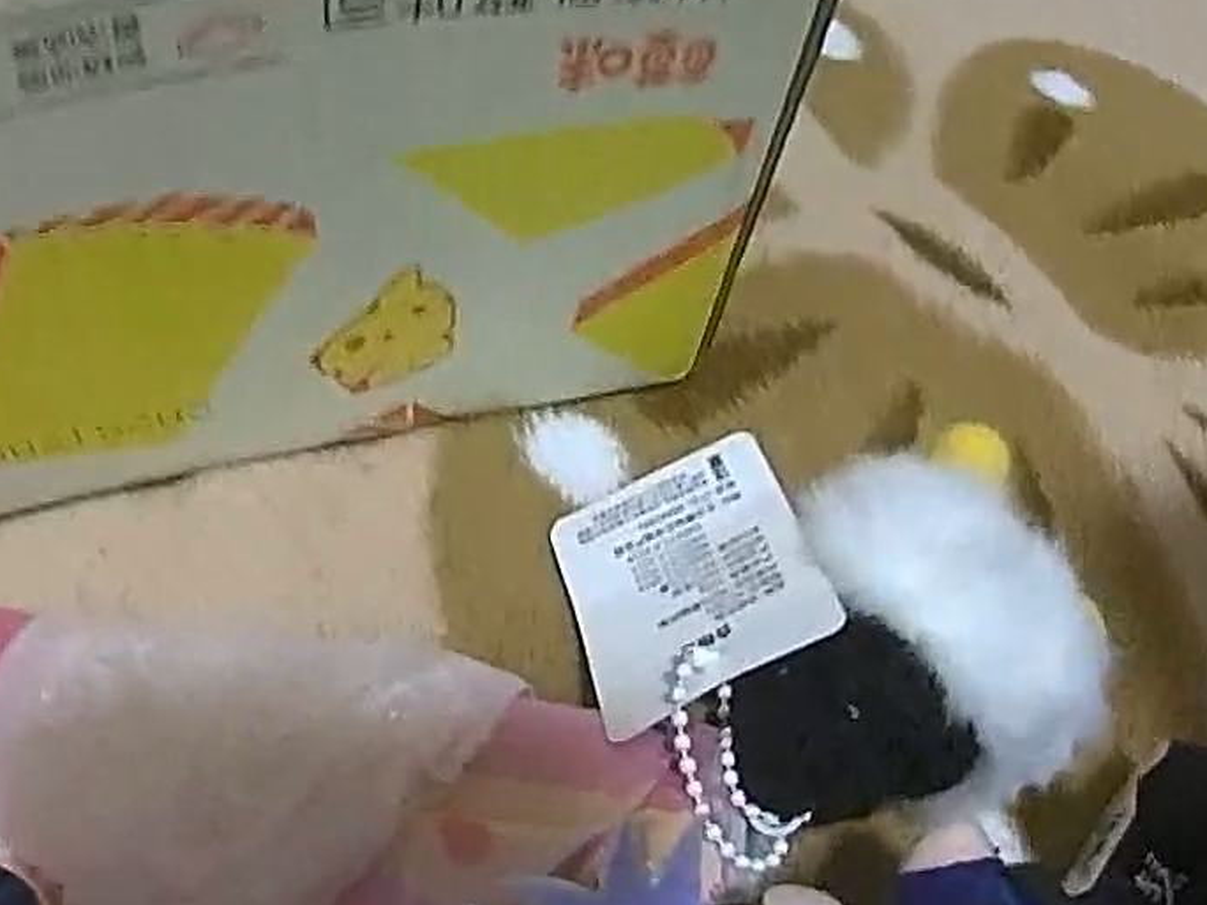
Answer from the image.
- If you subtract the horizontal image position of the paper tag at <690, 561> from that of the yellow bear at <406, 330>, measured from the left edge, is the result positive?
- no
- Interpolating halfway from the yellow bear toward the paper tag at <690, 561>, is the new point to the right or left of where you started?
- right
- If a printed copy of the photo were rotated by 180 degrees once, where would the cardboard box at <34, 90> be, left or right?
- right
